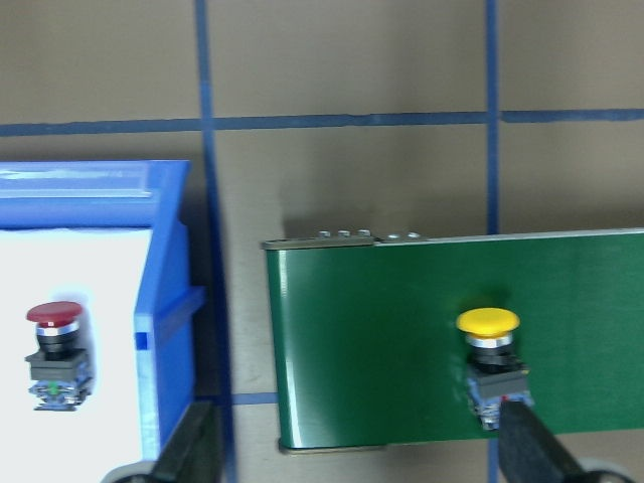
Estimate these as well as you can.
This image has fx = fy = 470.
**Question:** Which image half, left or right, should the arm drop a lid in so it shares a side with the red button at <54, 314>?
**Answer:** Left

**Question:** Is the yellow cap at <488, 322> lost if only the left half of the frame is kept?
**Answer:** Yes

**Question:** Of right or left, which half of the picture lacks the yellow cap at <488, 322>?
**Answer:** Left

